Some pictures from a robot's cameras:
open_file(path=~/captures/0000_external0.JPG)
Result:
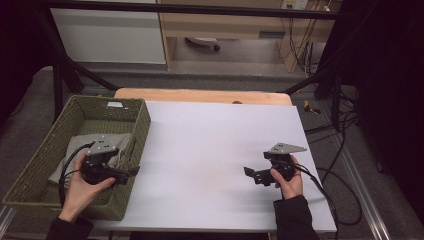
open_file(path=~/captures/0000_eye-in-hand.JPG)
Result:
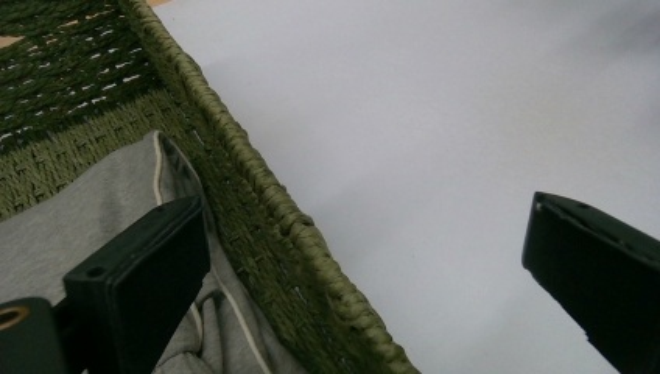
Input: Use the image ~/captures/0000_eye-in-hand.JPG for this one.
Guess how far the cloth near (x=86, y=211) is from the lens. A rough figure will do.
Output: ~184 mm
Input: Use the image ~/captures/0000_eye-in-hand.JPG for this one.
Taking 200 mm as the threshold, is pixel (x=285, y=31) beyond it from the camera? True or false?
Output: true
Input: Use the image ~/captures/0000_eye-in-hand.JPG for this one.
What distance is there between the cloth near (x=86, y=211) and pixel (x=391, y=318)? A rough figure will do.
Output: ~182 mm
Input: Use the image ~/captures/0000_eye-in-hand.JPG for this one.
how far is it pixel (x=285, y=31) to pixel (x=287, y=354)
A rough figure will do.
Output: ~288 mm
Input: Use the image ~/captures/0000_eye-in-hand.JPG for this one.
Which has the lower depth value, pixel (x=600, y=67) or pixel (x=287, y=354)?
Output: pixel (x=287, y=354)
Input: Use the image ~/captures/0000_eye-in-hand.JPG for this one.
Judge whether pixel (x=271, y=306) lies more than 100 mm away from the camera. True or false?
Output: true
